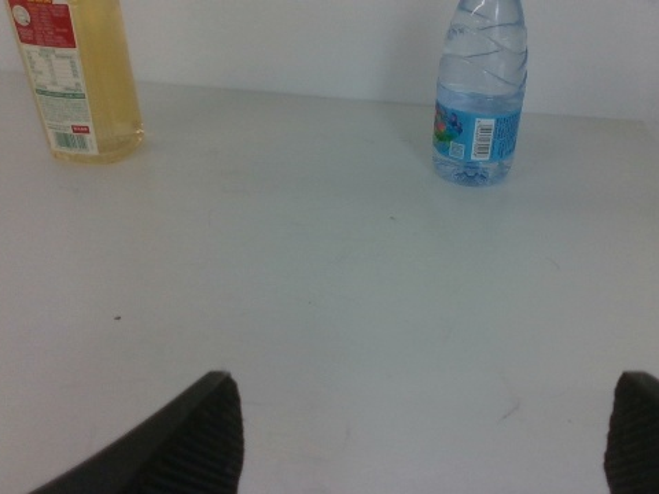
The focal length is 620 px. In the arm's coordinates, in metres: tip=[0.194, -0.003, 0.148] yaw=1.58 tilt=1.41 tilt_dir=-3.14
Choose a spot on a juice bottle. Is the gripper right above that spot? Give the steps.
Juice bottle: at (74, 83)
Going straight down, the gripper lands: below the picture
Gap right in the picture ≈ -0.232 m
Gap up in the picture ≈ 0.348 m
Picture right, in the arm's axes = (cos(yaw), sin(yaw)) = (cos(1.58), sin(1.58)) = (-0.009, 1.000)
Picture up, in the arm's axes = (-sin(yaw), cos(yaw)) = (-1.000, -0.009)
Move = gap right * picture right + gap up * picture up = -0.232 * (-0.009, 1.000) + 0.348 * (-1.000, -0.009) = (-0.346, -0.235) m
New position = tip + move = (0.194, -0.003) + (-0.346, -0.235) = (-0.152, -0.238) m
Distance to move = sqrt((-0.346)^2 + (-0.235)^2) = 0.418 m
Lined up (within 0.02 m)? 0.418 >= 0.02, so no
